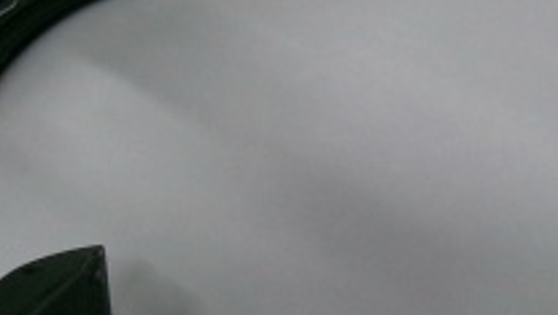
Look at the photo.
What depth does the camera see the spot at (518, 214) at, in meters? 0.113 m
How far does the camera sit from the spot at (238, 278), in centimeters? 11.1 cm
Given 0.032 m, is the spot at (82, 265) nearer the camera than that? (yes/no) no
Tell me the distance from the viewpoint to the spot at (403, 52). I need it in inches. 5.3 in
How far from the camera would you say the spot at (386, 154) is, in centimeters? 12.1 cm
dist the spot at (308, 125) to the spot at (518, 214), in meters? 0.048 m
